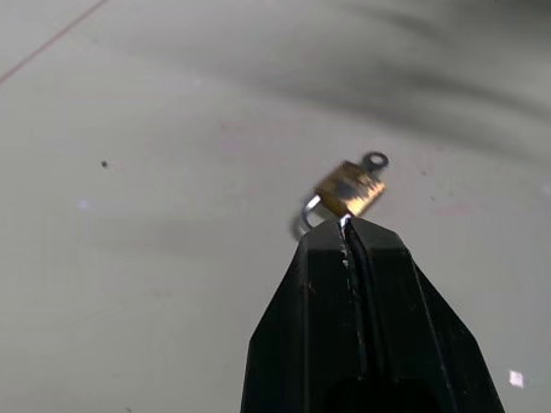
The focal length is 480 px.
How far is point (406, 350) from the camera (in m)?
0.061
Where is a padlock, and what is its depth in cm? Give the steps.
Position in the image: (349, 188)
Opposite edges: (328, 173), (364, 213)
Size in the image = √((364 − 328)² + (213 − 173)²) = 54 px
Real size ≈ 2.4 cm
Depth = focal length × real size / size in the image = 480 × 2.4 / 54 = 21.3 cm
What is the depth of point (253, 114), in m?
0.245
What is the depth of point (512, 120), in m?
0.246
